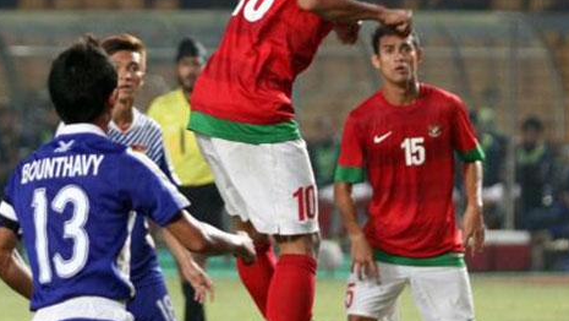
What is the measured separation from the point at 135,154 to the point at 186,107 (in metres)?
17.5

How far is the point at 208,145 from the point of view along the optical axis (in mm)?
17630

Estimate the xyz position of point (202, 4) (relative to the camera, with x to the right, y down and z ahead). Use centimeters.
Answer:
(-132, -252, 6596)

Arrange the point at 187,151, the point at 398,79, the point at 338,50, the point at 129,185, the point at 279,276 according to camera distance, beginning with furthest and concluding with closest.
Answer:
the point at 338,50
the point at 187,151
the point at 398,79
the point at 279,276
the point at 129,185

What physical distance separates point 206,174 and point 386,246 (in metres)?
10.7

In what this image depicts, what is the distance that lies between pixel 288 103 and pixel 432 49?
2950 centimetres

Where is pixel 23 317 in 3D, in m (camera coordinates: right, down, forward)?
(-2.14, 1.29, 33.59)

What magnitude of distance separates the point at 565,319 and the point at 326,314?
2051 millimetres

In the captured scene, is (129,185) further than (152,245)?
No

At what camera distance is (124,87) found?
19933 mm

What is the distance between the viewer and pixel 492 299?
3873cm

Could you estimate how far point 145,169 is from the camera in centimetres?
1341

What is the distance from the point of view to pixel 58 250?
1331 centimetres

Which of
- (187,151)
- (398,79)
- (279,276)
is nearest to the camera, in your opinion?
(279,276)

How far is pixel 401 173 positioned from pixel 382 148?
0.51 feet

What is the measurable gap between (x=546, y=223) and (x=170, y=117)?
16006 millimetres

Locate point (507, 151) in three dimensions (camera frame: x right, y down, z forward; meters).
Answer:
(2.54, -0.10, 46.63)

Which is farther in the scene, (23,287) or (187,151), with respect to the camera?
(187,151)

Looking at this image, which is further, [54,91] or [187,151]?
[187,151]

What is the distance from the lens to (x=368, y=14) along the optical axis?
16605 millimetres

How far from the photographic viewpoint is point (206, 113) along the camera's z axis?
17.6m

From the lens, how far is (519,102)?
154 feet

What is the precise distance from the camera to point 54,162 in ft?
44.3
